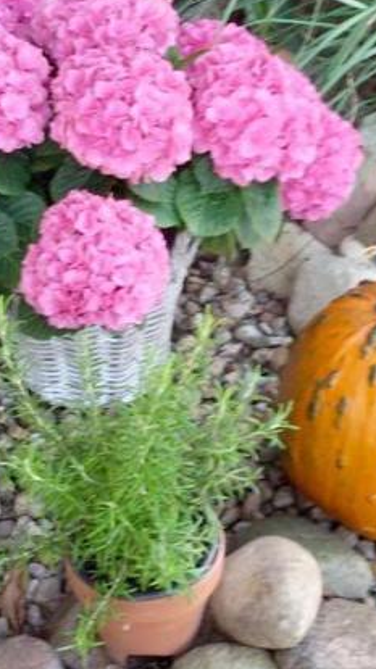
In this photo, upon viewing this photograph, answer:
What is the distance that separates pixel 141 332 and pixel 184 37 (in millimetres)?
454

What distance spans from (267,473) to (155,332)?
275mm

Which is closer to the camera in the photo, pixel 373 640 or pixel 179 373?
pixel 373 640

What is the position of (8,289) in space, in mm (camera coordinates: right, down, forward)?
(-256, -65, 2006)

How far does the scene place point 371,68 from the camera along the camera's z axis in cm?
258

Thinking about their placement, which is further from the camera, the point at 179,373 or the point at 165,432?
the point at 179,373

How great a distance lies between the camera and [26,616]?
1946mm

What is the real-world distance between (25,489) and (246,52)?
0.69 m

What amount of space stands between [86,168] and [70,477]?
20.3 inches

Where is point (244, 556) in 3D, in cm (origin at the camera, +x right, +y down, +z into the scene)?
(7, 29, 182)

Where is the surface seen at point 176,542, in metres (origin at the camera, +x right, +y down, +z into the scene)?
(-0.01, 0.25, 1.68)

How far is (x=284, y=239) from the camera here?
2460 millimetres

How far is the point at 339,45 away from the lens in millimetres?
2667

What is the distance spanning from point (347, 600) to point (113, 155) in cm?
68

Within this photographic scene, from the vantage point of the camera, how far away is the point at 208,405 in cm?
218

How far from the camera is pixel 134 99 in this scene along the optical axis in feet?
6.06

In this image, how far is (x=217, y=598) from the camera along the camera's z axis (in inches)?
71.1

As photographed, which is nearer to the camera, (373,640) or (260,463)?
(373,640)

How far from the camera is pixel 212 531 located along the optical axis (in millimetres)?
1752

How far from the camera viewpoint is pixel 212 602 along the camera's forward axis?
1.82m

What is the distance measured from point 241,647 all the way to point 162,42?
840 millimetres
